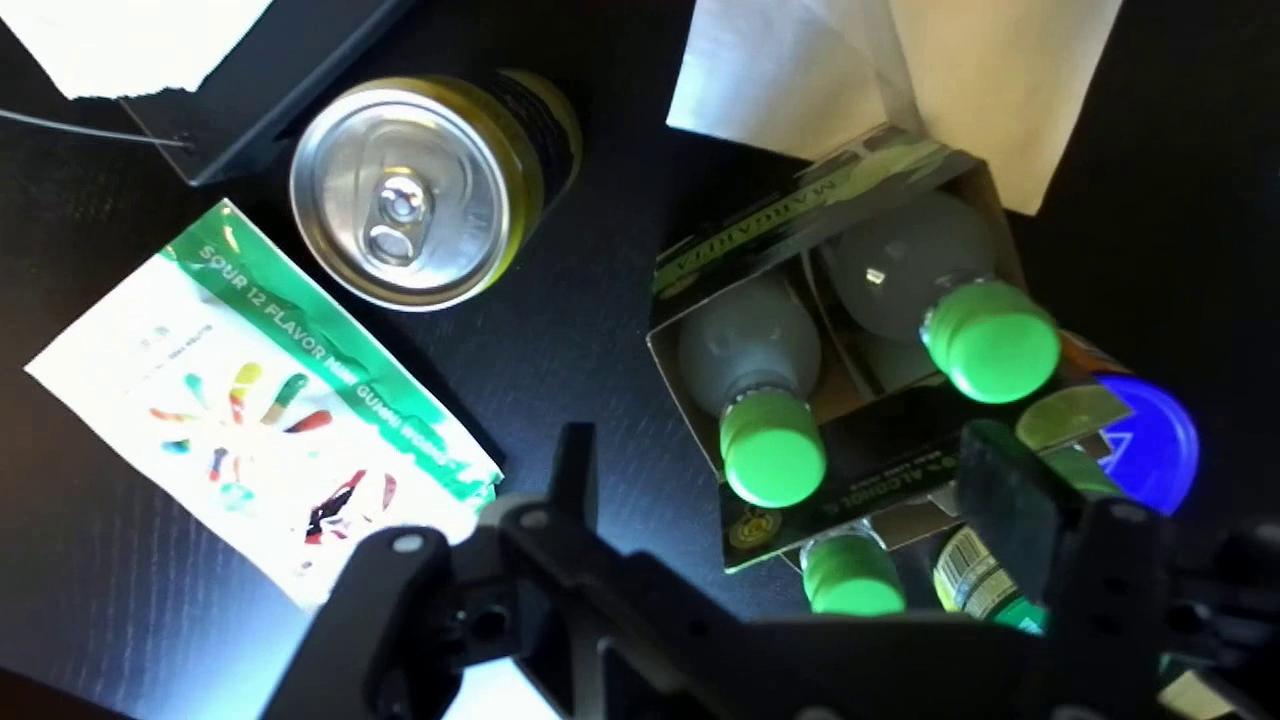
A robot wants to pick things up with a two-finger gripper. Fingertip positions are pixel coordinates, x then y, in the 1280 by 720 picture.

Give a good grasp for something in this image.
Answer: [[354, 51], [518, 297]]

